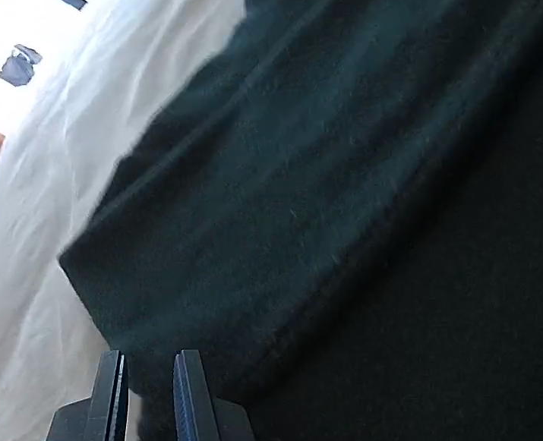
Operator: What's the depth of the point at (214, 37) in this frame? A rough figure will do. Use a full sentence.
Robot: The distance from the camera to the point at (214, 37) is 13 inches.
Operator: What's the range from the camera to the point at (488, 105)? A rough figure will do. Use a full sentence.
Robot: The point at (488, 105) is at a depth of 5 inches.
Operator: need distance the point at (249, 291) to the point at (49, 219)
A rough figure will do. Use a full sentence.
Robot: The vector from the point at (249, 291) to the point at (49, 219) has a length of 12 inches.
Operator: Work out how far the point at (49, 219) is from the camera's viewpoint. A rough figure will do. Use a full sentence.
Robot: The distance from the camera to the point at (49, 219) is 15 inches.
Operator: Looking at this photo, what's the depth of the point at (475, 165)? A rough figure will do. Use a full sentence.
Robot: From the viewpoint of this photo, the point at (475, 165) is 5 inches away.
